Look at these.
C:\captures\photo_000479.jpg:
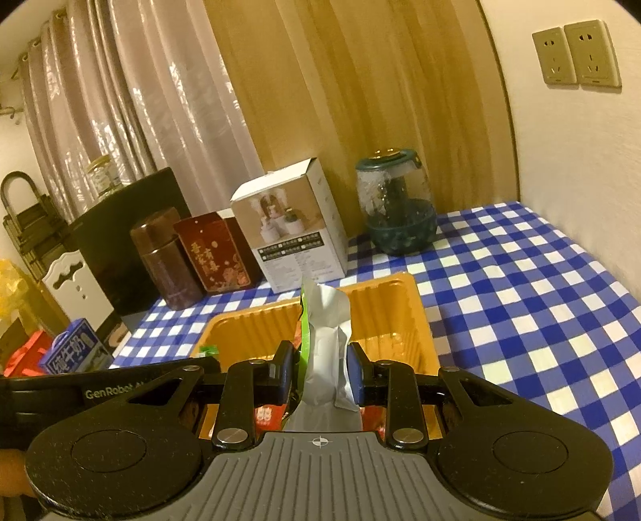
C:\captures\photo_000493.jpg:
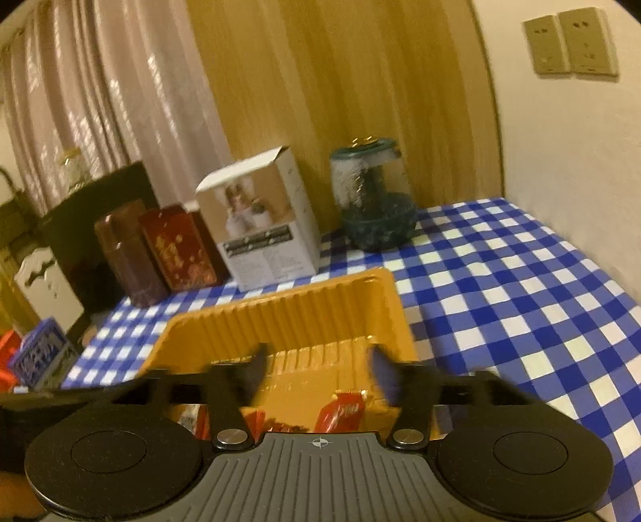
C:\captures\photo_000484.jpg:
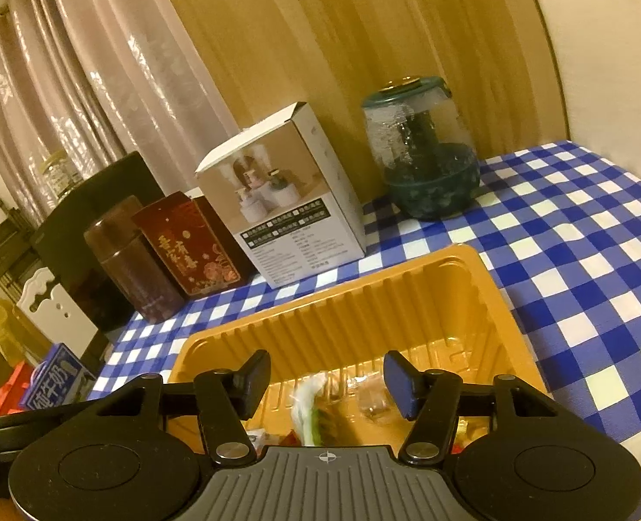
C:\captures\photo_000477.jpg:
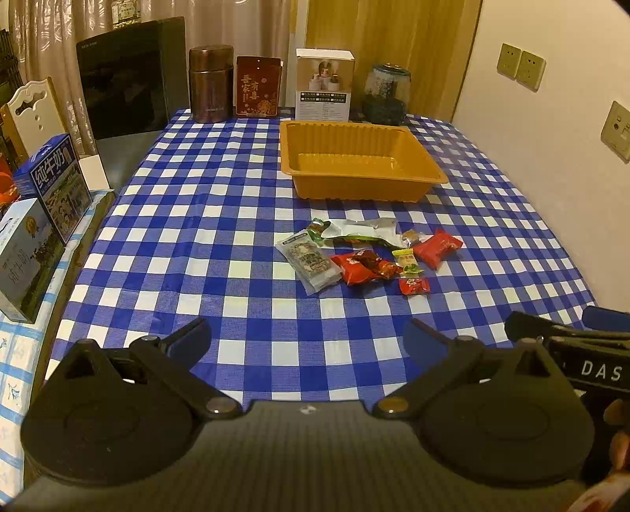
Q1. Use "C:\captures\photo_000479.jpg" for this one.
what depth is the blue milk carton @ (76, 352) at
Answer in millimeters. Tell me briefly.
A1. 685 mm.

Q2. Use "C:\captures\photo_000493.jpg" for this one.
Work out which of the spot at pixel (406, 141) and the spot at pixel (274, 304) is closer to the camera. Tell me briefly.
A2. Looks like the spot at pixel (274, 304).

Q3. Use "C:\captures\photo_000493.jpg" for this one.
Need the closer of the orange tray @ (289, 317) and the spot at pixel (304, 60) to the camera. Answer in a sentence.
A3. That would be the orange tray @ (289, 317).

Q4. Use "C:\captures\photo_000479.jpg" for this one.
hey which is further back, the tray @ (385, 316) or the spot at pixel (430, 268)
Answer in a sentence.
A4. I'd go with the spot at pixel (430, 268).

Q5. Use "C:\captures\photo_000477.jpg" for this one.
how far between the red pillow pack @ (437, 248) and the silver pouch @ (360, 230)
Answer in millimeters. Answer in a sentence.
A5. They're about 113 mm apart.

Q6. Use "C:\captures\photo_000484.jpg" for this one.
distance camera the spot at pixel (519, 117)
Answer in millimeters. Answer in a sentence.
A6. It's 401 mm away.

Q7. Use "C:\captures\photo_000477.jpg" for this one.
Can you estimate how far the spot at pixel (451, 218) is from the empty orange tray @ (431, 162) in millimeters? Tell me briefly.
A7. roughly 107 mm

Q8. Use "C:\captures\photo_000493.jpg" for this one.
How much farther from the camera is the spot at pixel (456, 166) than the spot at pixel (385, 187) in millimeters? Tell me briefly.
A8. by 94 mm

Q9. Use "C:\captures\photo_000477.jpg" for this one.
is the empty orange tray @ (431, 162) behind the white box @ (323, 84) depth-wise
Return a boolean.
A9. False

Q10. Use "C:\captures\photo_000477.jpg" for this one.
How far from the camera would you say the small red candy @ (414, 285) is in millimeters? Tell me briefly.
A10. 345 mm.

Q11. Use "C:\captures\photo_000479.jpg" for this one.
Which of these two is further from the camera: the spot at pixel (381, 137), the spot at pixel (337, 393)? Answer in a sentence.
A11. The spot at pixel (381, 137) is the more distant one.

